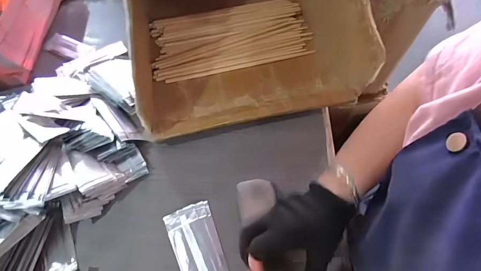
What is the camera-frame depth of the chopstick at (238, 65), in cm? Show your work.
Opposite edges: (164, 79), (313, 50)
Real size across the view ≈ 29.3 cm
Size in the image = √((313 − 164)² + (79 − 50)²) = 152 px
Focal length ≈ 300 px
Distance = focal length × real size / size in the image = 300 × 29.3 / 152 = 57.8 cm
